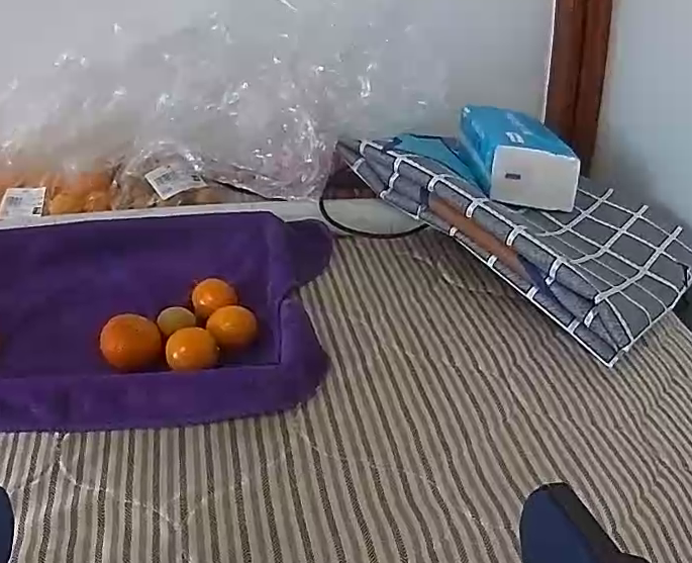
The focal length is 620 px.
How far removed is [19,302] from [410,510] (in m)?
0.345

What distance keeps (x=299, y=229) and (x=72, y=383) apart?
0.245 metres

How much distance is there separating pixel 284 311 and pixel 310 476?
119mm

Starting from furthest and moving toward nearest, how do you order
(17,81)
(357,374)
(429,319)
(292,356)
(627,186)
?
(627,186) → (17,81) → (429,319) → (357,374) → (292,356)

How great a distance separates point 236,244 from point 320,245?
0.231 feet

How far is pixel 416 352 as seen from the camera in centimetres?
44.5

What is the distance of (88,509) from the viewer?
31.0cm

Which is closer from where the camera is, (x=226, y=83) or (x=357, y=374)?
(x=357, y=374)

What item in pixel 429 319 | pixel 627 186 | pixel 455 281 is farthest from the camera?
pixel 627 186

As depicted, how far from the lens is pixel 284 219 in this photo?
54.3 cm

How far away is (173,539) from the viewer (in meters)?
0.302

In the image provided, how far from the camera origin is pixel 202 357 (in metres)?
0.389

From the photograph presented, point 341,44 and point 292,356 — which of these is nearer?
point 292,356

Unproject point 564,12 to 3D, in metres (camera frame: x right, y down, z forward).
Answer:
(0.277, -0.330, 0.688)

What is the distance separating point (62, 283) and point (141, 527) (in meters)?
0.252

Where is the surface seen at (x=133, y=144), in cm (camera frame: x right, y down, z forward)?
(-21.4, -14.3, 60.3)

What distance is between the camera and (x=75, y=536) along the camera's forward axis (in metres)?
0.294

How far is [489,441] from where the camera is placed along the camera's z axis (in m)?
0.377

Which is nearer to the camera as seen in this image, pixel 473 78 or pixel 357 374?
pixel 357 374

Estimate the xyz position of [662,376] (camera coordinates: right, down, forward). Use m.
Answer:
(0.245, 0.069, 0.431)

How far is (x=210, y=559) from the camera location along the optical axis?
0.293m

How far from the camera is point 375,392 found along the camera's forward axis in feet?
1.334

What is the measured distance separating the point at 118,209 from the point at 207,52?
183 millimetres
